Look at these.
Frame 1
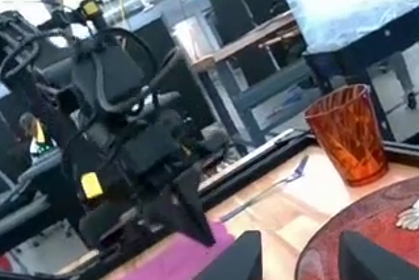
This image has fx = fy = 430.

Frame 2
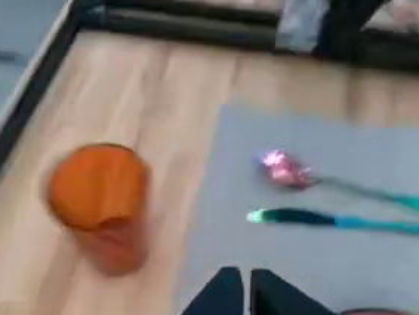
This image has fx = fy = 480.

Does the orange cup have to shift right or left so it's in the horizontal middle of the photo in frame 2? right
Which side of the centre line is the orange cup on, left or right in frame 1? right
